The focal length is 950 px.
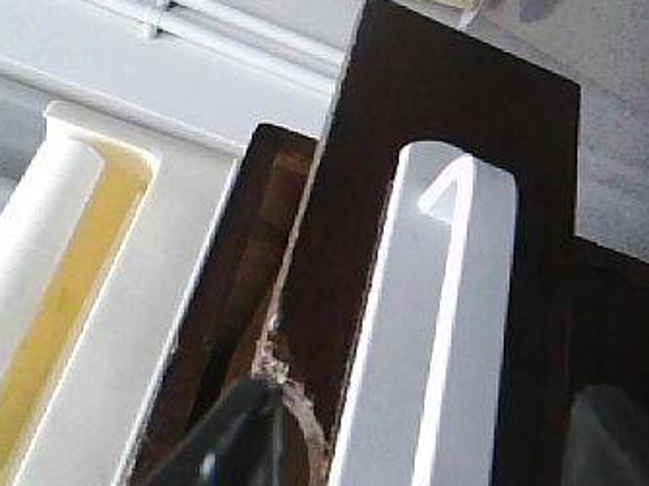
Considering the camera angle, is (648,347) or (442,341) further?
(648,347)

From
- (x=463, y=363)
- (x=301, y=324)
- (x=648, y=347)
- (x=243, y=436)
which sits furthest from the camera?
(x=648, y=347)

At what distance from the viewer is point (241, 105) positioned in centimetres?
110.6

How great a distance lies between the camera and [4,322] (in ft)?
1.011

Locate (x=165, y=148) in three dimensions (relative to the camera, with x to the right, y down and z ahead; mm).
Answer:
(-59, -36, 364)

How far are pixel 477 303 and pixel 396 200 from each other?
2.08 inches

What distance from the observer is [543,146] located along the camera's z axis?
11.24 inches

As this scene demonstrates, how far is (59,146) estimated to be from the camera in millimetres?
353

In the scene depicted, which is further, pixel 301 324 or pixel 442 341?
pixel 301 324

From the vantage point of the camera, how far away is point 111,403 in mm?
302

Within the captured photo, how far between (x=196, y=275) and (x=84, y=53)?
826mm

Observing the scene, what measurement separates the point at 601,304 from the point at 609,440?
0.288 m

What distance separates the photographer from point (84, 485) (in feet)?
0.940

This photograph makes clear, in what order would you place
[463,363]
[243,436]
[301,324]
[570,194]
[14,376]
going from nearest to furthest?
[243,436], [463,363], [301,324], [570,194], [14,376]

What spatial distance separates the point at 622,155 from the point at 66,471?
14.89 inches

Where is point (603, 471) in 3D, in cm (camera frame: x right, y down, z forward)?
(2.7, 2.2, 9.3)

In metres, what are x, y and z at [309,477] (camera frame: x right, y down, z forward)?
(-0.003, 0.049, 0.206)

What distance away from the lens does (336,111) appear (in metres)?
0.266

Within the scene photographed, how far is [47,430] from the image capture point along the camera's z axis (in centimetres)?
29.2

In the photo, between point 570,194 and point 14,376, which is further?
point 14,376

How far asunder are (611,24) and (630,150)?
150 millimetres

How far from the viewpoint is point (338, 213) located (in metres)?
0.245

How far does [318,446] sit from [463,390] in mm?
39
